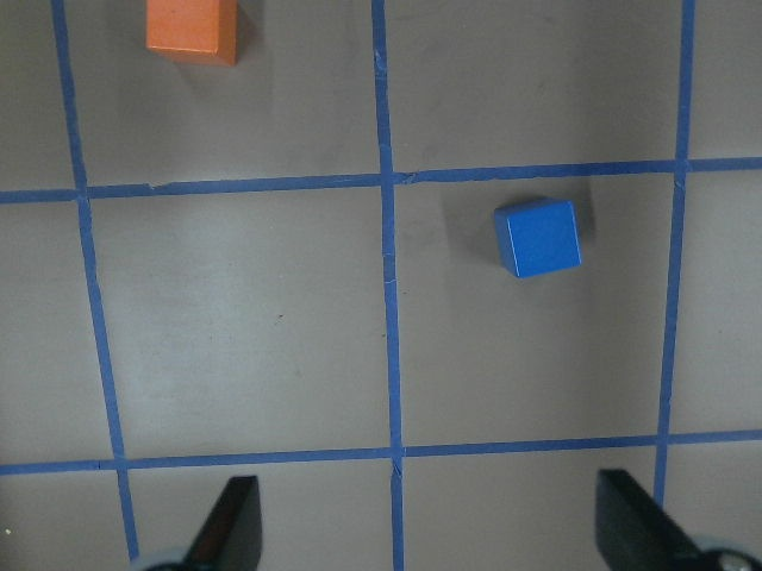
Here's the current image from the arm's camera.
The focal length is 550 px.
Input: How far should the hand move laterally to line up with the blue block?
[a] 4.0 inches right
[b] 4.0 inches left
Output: a
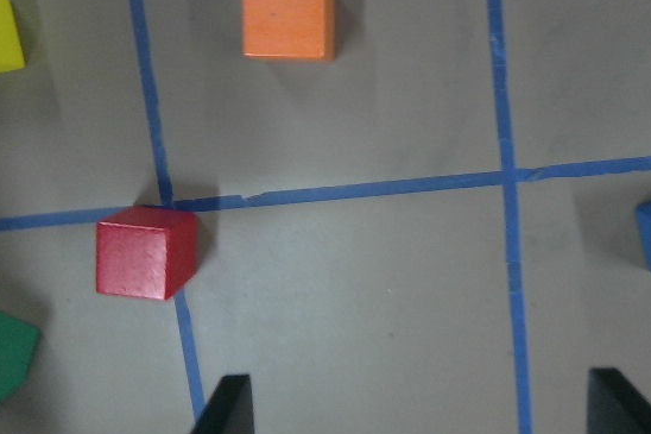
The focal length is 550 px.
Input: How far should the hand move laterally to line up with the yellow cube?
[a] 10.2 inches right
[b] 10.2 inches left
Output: b
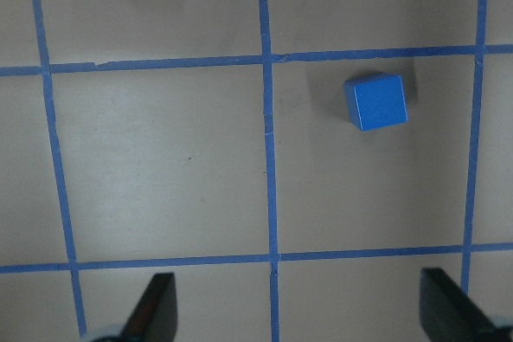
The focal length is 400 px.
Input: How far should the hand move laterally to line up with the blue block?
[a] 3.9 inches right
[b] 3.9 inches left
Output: a
